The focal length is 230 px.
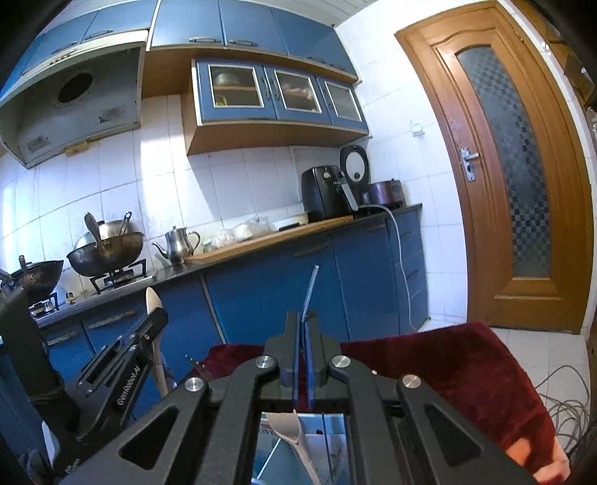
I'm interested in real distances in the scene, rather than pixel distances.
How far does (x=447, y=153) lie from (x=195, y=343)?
143.4cm

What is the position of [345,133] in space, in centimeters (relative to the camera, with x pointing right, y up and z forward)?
(28.4, 77.3, 123.3)

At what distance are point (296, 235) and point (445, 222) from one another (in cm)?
95.9

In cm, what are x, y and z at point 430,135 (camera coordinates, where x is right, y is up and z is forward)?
(74.7, 70.7, 101.1)

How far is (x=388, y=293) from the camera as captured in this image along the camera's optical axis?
3.419 feet

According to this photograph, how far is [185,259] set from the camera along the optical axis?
82.7 centimetres

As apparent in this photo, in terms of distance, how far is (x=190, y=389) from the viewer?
6.3cm

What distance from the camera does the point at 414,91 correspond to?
0.954 metres

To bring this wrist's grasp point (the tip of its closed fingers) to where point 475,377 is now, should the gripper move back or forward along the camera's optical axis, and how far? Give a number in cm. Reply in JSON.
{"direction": "forward", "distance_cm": 7.4}

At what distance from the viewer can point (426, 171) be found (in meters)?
1.117

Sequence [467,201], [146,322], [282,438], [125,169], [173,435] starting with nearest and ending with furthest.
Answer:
[173,435]
[282,438]
[146,322]
[125,169]
[467,201]

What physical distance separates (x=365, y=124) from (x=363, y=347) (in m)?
1.424

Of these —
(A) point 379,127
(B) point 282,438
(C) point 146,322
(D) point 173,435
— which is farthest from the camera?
(A) point 379,127

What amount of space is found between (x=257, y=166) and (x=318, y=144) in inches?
18.42

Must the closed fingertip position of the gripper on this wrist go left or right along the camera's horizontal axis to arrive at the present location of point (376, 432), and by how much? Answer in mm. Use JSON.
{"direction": "right", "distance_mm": 20}

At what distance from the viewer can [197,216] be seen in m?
1.021

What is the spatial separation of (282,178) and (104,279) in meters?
1.061

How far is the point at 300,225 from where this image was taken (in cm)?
102.9

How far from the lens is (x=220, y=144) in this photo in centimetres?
98.8

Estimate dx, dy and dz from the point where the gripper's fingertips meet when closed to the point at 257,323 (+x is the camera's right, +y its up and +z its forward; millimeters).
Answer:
(-126, -157, 529)

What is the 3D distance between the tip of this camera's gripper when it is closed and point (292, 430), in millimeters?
92

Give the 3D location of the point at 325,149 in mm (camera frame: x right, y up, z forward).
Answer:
(183, 765, 1463)

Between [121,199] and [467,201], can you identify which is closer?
[121,199]

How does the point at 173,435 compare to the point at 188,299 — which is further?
the point at 188,299

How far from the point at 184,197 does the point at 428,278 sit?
149.0 centimetres

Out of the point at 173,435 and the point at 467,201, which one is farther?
the point at 467,201

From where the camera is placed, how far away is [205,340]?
566mm
